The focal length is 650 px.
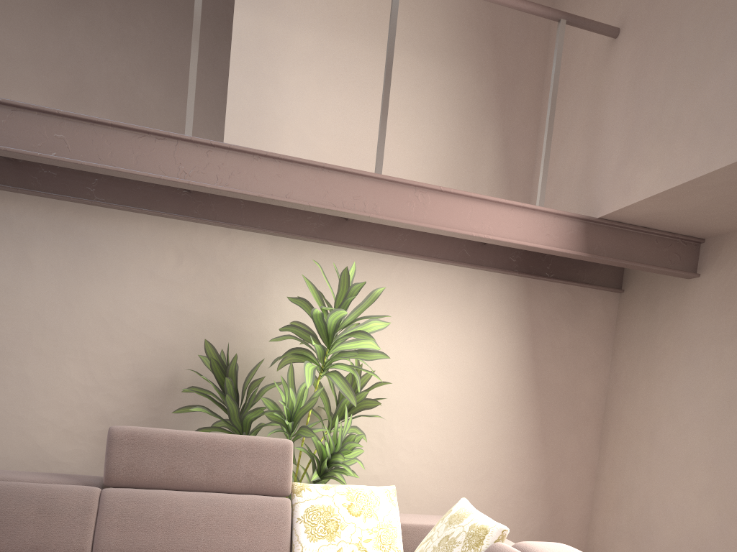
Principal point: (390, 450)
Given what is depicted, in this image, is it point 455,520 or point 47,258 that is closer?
point 455,520

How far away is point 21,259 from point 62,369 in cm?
59

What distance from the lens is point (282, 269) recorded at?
3.74m

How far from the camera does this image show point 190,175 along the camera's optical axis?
2901 mm

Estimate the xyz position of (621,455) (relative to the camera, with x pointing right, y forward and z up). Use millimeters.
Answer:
(1483, 4190, -34)

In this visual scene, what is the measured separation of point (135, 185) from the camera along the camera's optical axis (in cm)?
347

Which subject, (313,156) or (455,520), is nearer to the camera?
(455,520)

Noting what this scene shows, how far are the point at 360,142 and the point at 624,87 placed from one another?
4.85ft

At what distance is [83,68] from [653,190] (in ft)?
14.4

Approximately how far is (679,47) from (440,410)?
7.15ft

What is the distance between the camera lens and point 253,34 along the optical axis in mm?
3650

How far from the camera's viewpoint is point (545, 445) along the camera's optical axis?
4.31m

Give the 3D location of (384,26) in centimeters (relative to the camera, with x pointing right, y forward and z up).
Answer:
(-3, 384, 249)

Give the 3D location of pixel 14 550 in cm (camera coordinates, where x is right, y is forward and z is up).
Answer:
(-144, 249, -38)

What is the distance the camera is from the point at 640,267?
356cm

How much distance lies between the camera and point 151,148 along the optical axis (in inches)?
112

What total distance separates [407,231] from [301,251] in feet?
2.13

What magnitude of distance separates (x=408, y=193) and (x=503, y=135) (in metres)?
1.34

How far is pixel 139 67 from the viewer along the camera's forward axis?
505cm

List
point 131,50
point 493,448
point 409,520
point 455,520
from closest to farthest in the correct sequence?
point 455,520
point 409,520
point 493,448
point 131,50

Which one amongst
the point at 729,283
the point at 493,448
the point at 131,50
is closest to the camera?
the point at 729,283

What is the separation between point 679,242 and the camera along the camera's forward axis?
3.61m
